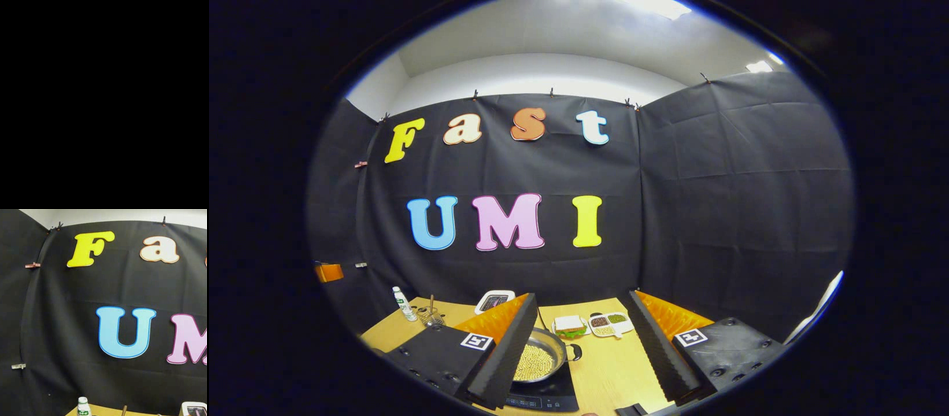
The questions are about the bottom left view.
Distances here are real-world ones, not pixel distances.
The point at [143, 344] and the point at [191, 356] sit about 11.3 inches from each other.
The point at [52, 240] and the small white bottle at pixel [83, 409] sit about 51.2 inches from each other.
The point at [200, 274] and the stick at pixel [123, 414] sit about 37.5 inches from each other.
The point at [156, 349] and the point at [100, 308] sit about 16.6 inches from each other.
Seen from the camera, of the point at [52, 240] and the stick at pixel [123, 414] the further one is the point at [52, 240].
From the viewpoint of this photo, the point at [156, 349] is 33.6 inches away.
The small white bottle at pixel [83, 409] and the point at [100, 308] differ in depth, and the closer of them is the small white bottle at pixel [83, 409].
